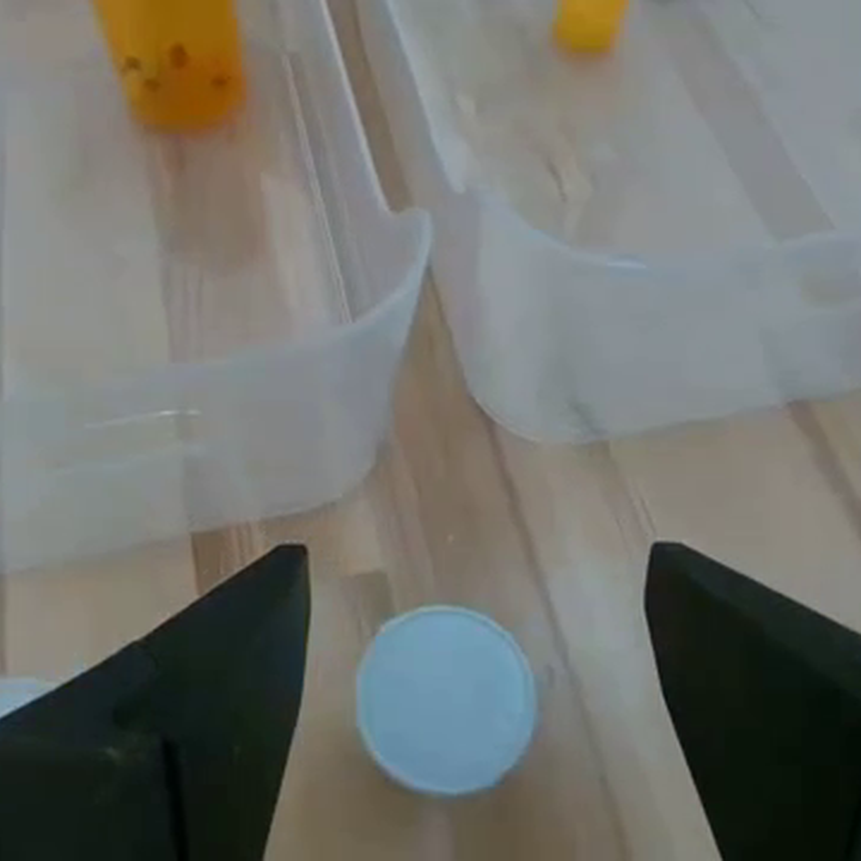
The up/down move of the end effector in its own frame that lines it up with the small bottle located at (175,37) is 8.4 centimetres up.
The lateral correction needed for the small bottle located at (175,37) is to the left.
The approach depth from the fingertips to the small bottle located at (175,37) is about 14.1 centimetres.
